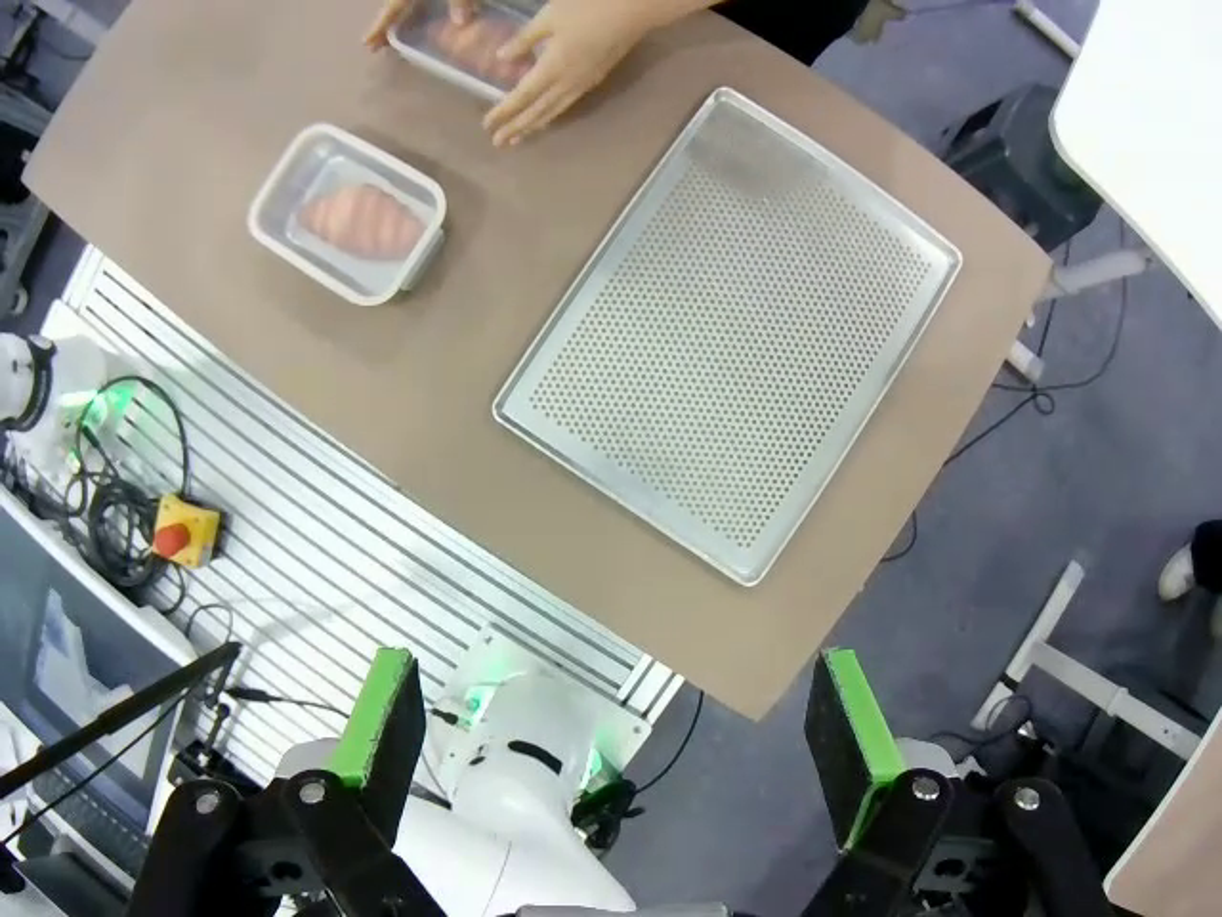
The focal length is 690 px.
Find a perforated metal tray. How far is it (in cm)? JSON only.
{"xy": [722, 348], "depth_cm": 64.7}
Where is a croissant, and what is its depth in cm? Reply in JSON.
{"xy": [363, 220], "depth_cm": 62.6}
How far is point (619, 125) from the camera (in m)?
0.63
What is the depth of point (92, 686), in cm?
76.6
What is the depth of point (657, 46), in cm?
62.6
